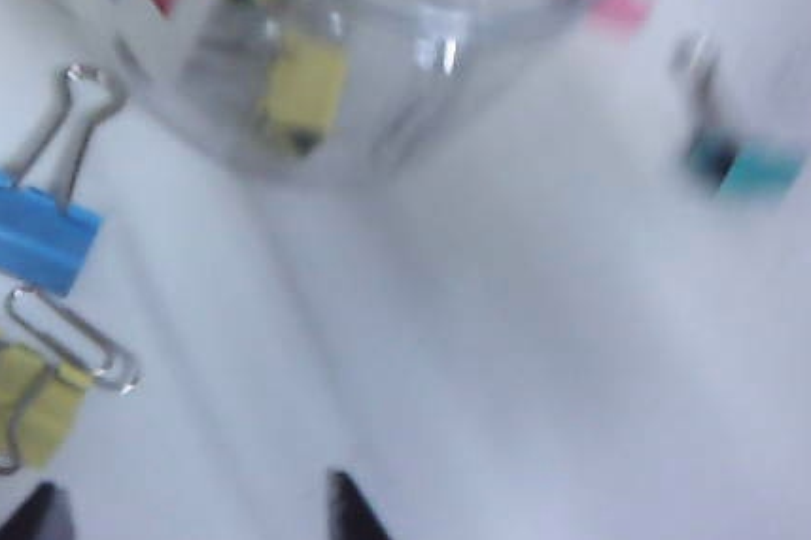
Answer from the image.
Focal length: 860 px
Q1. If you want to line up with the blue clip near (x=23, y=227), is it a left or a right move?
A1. left

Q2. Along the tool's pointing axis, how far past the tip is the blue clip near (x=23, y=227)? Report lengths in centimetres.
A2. 6 centimetres

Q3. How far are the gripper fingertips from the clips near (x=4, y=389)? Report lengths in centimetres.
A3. 7 centimetres

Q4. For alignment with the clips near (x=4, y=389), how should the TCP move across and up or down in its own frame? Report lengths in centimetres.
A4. left 4 centimetres, down 3 centimetres

